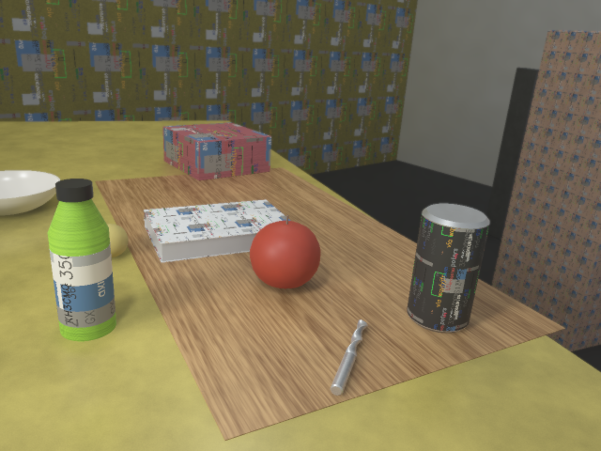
1. Judging from the image, how far is the can at (447, 267) from the box at (216, 150)? Reply in plain English.
The can at (447, 267) and the box at (216, 150) sit about 60.6 centimetres from each other.
2. Judging from the image, how far is the surface at (37, 166) from the bottle at (81, 263)? Reply in plain English.
The surface at (37, 166) and the bottle at (81, 263) sit about 66.8 centimetres from each other.
3. Judging from the image, how far is the surface at (576, 365) from the surface at (173, 203)? Reply in plain English.
The surface at (576, 365) and the surface at (173, 203) sit about 62.5 centimetres from each other.
4. Judging from the image, how far is the surface at (265, 216) from the surface at (91, 272)? Reply in plain English.
The surface at (265, 216) and the surface at (91, 272) sit about 32.2 centimetres from each other.
5. Judging from the image, how far is the surface at (213, 126) from the surface at (434, 219)? Reply in plain English.
The surface at (213, 126) and the surface at (434, 219) sit about 73.0 centimetres from each other.
